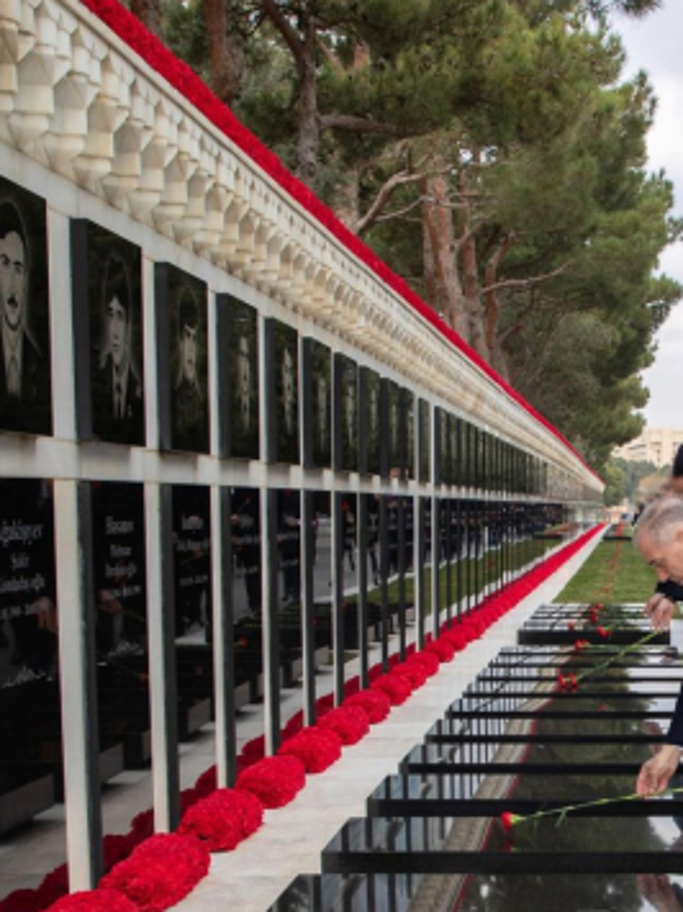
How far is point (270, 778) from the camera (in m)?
7.27
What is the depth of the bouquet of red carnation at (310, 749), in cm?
816.4
